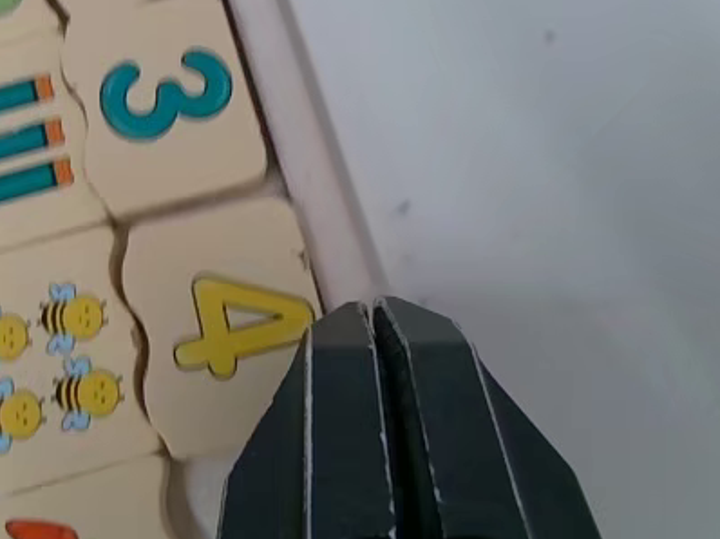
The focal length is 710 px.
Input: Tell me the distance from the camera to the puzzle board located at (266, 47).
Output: roughly 11.9 centimeters
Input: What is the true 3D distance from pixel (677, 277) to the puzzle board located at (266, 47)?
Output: roughly 7.6 centimeters
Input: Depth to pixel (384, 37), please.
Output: roughly 12.2 centimeters
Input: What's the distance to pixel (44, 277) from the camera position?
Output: roughly 10.3 centimeters
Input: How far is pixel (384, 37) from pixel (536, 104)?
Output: roughly 2.8 centimeters
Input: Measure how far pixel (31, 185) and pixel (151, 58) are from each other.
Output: roughly 2.9 centimeters
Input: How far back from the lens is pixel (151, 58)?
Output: roughly 11.4 centimeters
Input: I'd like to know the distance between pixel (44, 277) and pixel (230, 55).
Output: roughly 4.7 centimeters
